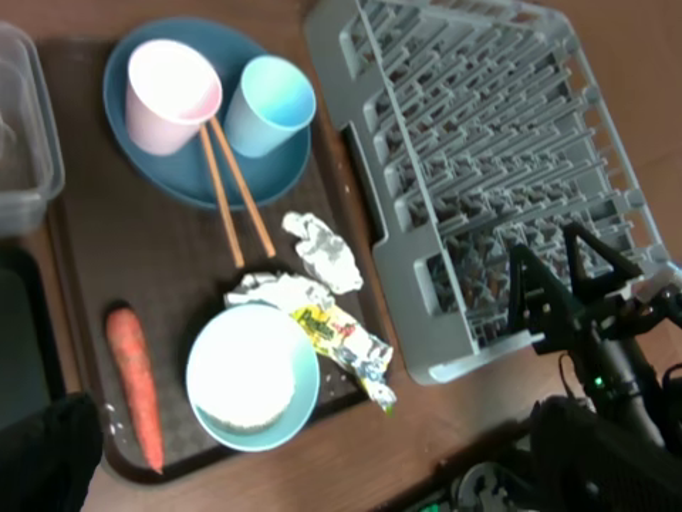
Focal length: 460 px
Straight-line distance, the carrot located at (132,381) to the point at (267,68): 0.304 m.
The distance from the camera to the point at (556,248) minus the distance to the carrot located at (132,381) comes out to 0.363 m.
In this image, the depth of the point at (492,251) is roughly 0.650 m.
From the viewpoint, the point at (661,115) is farther than the point at (181,105) by approximately 0.450 m.
The camera is separated from the point at (267,68) by 0.436 m.
